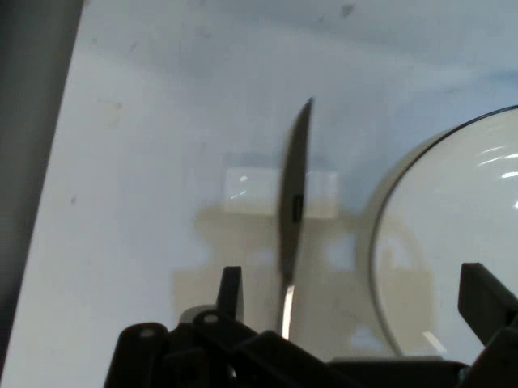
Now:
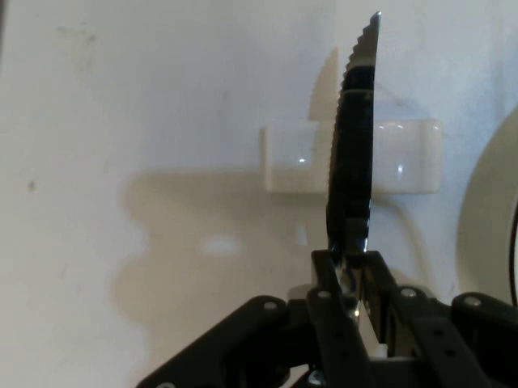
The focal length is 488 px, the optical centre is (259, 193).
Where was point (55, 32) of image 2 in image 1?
[97, 101]
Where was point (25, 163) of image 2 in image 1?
[72, 186]
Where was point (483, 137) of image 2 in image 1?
[372, 183]
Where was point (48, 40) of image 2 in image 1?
[92, 106]
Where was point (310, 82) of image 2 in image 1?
[259, 140]
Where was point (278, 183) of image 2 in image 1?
[233, 207]
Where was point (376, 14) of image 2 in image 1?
[299, 99]
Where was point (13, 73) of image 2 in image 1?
[69, 127]
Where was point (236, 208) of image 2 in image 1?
[207, 223]
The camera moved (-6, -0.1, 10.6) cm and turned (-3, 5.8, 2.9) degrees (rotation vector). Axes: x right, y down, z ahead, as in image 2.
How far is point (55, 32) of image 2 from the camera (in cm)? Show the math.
In image 1: (97, 101)
Lens distortion: small
Without the rotation = (97, 101) rotated by (3, -5.8, -2.9) degrees = (32, 80)
Shift in y = 80 - 32 = 48 px
Pixels from centre = 80 - 193 = -113 px
Depth = (focal length * move down - pixels from centre * move ahead) / shift = (488 * (-0.1) - (-113) * 10.6) / 48 = (-48.8 - (-1197.8)) / 48 = 1149 / 48 = 23.9 cm
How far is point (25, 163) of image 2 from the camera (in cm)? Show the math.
In image 1: (72, 186)
Lens distortion: small
Without the rotation = (72, 186) rotated by (3, -5.8, -2.9) degrees = (12, 171)
Shift in x = 12 - 25 = -13 px
Pixels from centre = 12 - 259 = -247 px
Depth = (focal length * move right - pixels from centre * move ahead) / shift = (488 * (-6) - (-247) * 10.6) / (-13) = (-2928 - (-2618.2)) / (-13) = -309.8 / (-13) = 23.8 cm
